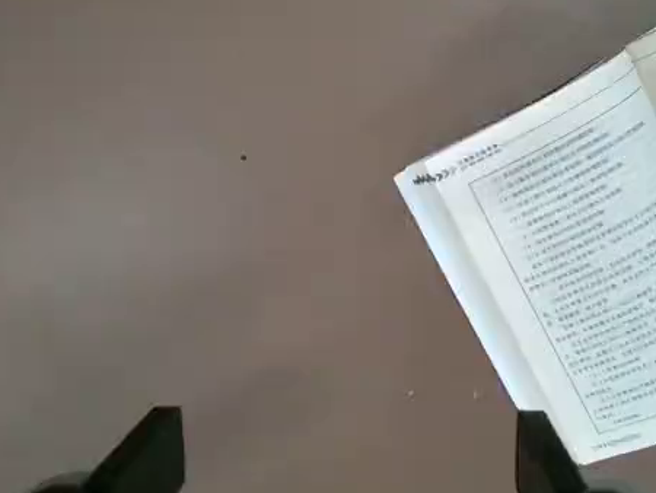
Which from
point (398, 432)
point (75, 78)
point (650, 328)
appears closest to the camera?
point (650, 328)

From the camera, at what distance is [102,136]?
367mm

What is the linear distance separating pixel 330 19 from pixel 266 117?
7.1 cm

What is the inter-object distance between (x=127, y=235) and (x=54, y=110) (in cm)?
8.9

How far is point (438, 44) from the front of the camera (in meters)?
0.341

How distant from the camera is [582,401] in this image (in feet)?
1.179

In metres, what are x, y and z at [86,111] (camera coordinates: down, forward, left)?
(-0.084, 0.365, 0.149)

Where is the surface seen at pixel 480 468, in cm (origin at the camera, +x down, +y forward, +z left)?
(16.0, 40.1, -11.0)

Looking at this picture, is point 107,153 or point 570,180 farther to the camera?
point 107,153

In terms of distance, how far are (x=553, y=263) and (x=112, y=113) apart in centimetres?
28.7

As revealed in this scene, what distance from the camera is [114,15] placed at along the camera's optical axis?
35.1 cm

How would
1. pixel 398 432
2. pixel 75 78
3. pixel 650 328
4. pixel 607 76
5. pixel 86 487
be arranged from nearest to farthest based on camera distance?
1. pixel 86 487
2. pixel 607 76
3. pixel 650 328
4. pixel 75 78
5. pixel 398 432

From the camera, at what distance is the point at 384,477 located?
406 millimetres

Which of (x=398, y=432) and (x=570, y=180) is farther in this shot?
(x=398, y=432)

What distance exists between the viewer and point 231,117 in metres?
0.359

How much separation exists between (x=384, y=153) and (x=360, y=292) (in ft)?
0.304

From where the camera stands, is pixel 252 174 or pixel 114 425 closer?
pixel 252 174

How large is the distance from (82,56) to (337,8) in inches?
6.26

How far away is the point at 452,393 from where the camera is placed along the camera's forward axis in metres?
0.390

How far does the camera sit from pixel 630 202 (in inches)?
12.45

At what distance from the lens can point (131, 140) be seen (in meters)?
0.367

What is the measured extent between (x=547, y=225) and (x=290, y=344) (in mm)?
185

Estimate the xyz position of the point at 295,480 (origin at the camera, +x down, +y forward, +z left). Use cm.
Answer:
(16.7, 41.1, 2.3)
